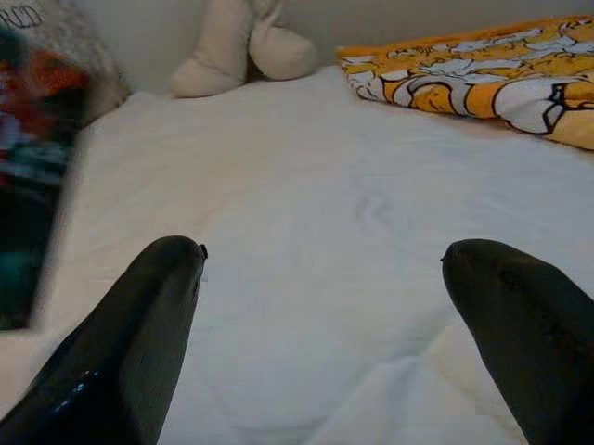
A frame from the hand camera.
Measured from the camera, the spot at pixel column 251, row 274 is 0.383 metres away.
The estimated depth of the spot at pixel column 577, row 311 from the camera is 0.065 metres.
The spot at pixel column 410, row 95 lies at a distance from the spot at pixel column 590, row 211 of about 0.417 metres.
